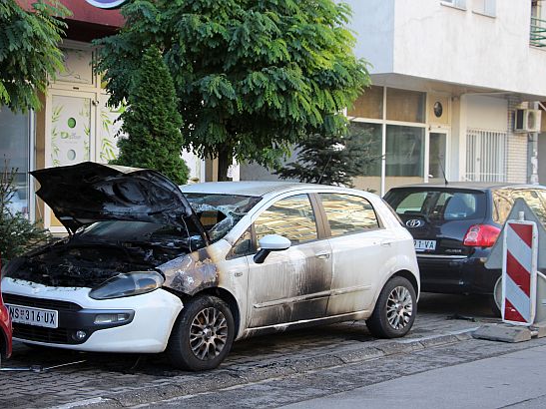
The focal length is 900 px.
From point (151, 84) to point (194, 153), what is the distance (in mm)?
2165

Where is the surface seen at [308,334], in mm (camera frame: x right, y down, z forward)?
(384, 1394, 9654)

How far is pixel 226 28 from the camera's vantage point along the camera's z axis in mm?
10411

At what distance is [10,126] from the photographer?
46.9 feet

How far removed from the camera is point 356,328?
1008 centimetres

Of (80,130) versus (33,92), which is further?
(80,130)

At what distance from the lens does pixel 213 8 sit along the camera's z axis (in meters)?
10.5

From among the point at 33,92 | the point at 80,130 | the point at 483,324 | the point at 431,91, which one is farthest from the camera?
the point at 431,91

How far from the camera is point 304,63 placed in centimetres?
1079

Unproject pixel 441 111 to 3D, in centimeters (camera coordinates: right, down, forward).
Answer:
(411, -228, 2208)

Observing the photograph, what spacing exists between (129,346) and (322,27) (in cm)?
528

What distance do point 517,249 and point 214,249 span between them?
3597 millimetres

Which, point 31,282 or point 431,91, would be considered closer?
point 31,282

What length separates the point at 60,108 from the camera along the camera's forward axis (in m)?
14.9

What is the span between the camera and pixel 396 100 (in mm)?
20847

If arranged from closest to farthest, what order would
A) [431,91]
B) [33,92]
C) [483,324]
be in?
[33,92] → [483,324] → [431,91]

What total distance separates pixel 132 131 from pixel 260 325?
312 cm

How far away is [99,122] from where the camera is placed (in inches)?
608

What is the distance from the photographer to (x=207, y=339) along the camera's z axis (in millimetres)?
7422

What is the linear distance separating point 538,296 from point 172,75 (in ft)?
15.9

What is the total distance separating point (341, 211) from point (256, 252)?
56.7 inches

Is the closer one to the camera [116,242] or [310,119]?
[116,242]

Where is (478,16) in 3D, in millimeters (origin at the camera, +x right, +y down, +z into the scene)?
(4519, -4137, 19937)
